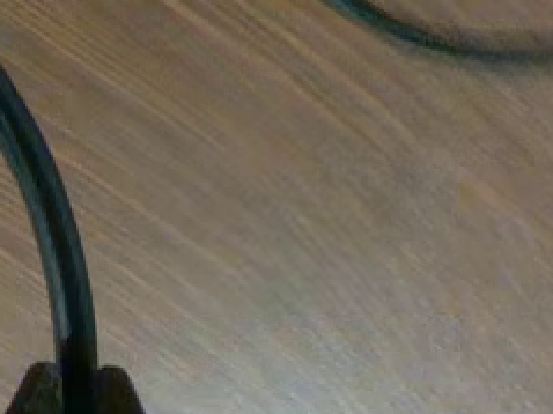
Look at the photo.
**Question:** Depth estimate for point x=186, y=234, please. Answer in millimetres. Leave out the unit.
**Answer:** 193

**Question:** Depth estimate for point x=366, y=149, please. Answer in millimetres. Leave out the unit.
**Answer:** 201

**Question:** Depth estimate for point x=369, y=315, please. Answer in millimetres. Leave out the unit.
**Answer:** 212

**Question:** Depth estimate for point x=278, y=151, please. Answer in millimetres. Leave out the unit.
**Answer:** 195

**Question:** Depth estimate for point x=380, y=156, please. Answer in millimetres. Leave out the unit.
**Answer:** 203

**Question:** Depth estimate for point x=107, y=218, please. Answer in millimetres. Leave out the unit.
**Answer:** 186

